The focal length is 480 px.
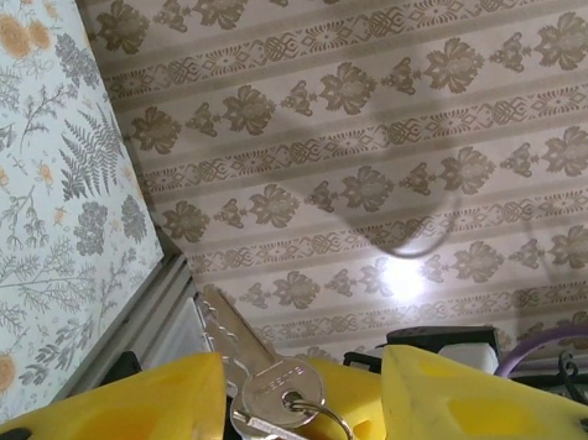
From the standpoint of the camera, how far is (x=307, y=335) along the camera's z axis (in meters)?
0.78

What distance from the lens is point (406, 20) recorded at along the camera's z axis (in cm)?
58.0

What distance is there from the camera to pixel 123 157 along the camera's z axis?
608 millimetres

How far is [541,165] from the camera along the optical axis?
24.98 inches

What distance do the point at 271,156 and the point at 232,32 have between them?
6.69 inches

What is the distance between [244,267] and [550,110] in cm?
47.4

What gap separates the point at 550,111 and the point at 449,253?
23.3 centimetres

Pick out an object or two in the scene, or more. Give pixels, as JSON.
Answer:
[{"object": "key", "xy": [264, 375]}, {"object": "thin wire ring", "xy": [328, 433]}]

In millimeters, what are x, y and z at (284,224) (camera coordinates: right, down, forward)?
(-14, 6, 703)

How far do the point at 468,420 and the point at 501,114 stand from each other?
2.018 feet

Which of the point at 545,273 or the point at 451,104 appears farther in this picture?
the point at 545,273

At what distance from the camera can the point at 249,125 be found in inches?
25.59

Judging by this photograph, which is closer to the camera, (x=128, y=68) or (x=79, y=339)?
(x=79, y=339)

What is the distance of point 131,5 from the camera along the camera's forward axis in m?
0.60

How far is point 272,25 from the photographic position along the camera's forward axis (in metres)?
0.60

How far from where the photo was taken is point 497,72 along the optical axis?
0.59 meters

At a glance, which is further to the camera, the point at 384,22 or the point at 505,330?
the point at 505,330

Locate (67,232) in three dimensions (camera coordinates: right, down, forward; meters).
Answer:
(-0.226, 0.013, 0.481)
